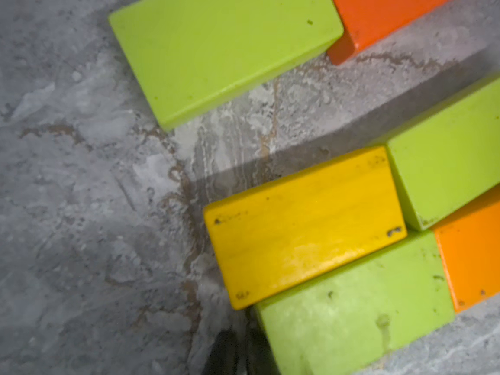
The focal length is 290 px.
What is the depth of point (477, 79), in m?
0.100
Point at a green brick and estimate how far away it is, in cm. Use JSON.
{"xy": [484, 134], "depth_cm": 8.8}
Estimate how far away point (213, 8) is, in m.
0.078
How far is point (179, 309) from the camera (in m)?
0.087
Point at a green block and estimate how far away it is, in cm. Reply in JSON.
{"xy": [233, 27], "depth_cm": 7.9}
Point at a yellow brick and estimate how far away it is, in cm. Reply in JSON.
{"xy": [323, 216], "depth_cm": 7.9}
